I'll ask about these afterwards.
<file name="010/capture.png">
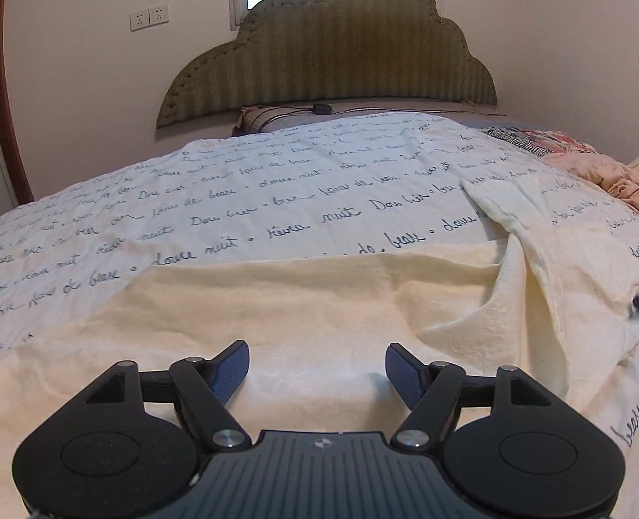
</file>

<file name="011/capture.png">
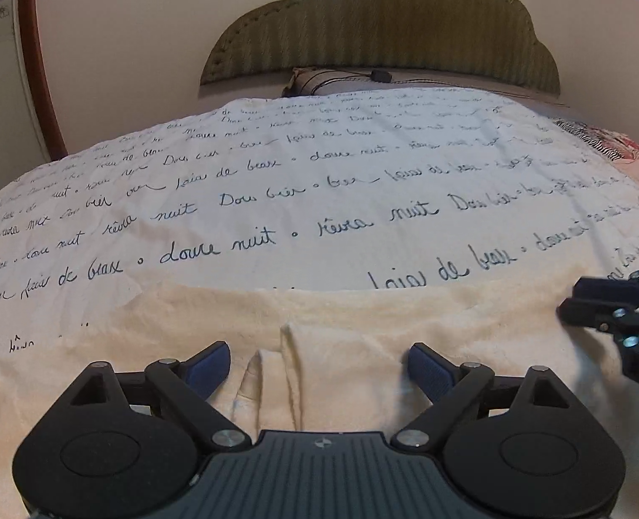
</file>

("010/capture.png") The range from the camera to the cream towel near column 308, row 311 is 21 cm.
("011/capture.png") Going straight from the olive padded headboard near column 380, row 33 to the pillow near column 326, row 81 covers 51 cm.
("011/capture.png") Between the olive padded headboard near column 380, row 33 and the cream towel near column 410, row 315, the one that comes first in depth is the cream towel.
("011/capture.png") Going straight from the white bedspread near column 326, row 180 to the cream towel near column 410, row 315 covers 18 cm.
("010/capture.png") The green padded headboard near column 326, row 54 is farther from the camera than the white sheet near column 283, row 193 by 88 cm.
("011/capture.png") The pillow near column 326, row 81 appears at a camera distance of 93 cm.
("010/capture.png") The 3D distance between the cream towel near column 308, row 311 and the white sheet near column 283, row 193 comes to 22 cm.
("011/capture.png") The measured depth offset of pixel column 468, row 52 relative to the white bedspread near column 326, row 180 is 93 cm.
